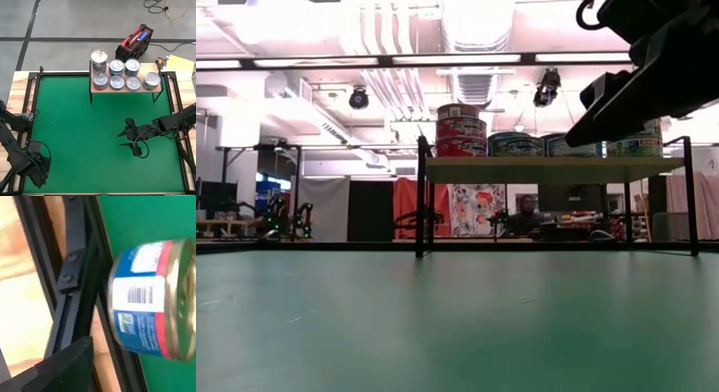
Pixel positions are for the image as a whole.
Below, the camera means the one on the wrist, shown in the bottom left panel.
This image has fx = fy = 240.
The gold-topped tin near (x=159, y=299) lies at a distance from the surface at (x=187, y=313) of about 29 mm.
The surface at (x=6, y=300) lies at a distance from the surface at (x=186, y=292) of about 228 mm.
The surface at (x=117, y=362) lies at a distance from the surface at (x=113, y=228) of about 127 mm.
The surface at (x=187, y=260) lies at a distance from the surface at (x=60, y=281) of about 91 mm.
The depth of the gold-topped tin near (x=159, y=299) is 131 mm.
